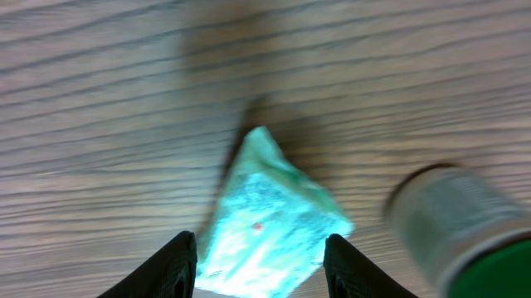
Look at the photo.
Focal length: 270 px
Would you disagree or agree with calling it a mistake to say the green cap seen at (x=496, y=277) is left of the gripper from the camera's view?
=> agree
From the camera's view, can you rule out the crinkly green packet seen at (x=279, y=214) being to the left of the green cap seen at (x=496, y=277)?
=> no
